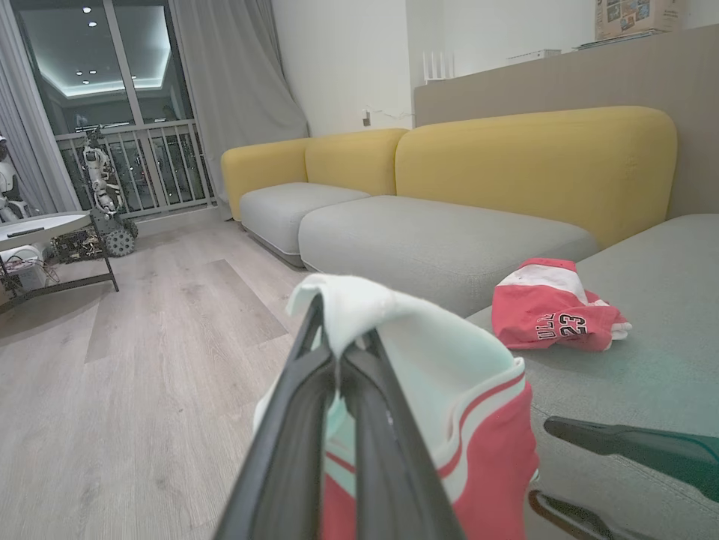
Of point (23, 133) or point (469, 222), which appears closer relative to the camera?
point (469, 222)

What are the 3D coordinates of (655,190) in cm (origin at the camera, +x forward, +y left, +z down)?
(112.2, -91.2, -24.4)

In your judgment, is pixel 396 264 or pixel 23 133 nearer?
pixel 396 264

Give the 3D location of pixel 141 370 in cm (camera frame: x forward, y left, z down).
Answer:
(127.5, 77.6, 35.5)

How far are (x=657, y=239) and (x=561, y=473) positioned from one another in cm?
76.1

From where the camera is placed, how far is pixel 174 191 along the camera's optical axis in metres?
3.64

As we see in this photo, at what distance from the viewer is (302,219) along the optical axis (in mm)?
1871

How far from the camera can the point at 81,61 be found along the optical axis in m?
3.13

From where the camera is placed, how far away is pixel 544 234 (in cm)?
105.1

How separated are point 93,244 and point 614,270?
10.855ft

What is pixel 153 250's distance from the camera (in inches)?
110.45

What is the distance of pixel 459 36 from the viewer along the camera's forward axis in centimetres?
212.9

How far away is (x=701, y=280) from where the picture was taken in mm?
681

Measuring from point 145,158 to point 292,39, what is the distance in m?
1.83

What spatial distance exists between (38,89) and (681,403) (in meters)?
4.46

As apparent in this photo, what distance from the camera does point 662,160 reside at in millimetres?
1090

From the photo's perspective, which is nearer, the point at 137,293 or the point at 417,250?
the point at 417,250

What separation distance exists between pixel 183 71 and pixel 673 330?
158.07 inches

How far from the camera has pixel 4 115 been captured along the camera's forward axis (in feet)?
8.62

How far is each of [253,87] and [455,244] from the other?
3.22 meters

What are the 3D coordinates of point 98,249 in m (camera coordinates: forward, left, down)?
(2.758, 2.048, -0.163)

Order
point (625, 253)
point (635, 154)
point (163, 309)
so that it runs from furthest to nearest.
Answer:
1. point (163, 309)
2. point (635, 154)
3. point (625, 253)

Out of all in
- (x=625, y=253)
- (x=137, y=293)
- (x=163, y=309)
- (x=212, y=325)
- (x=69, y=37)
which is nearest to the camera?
(x=625, y=253)
